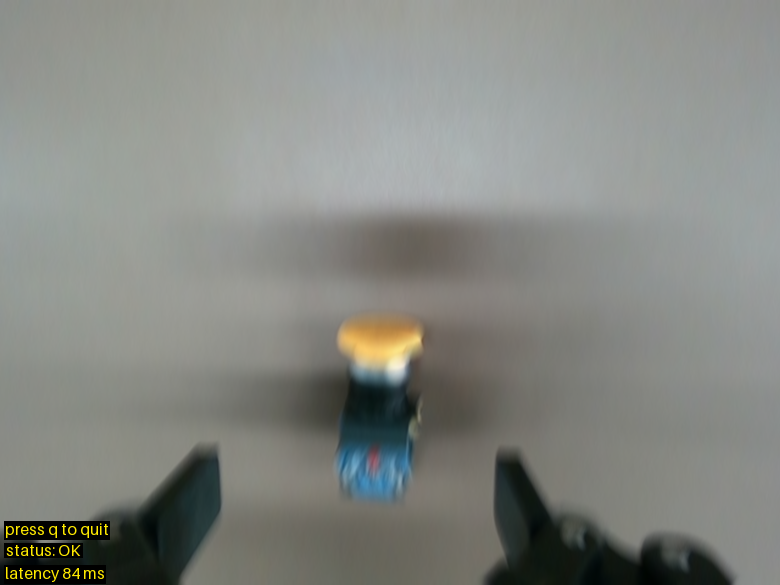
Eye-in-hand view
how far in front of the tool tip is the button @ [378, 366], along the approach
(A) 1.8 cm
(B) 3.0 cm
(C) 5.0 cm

(C) 5.0 cm

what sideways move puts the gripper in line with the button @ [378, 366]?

Right 0.5 cm

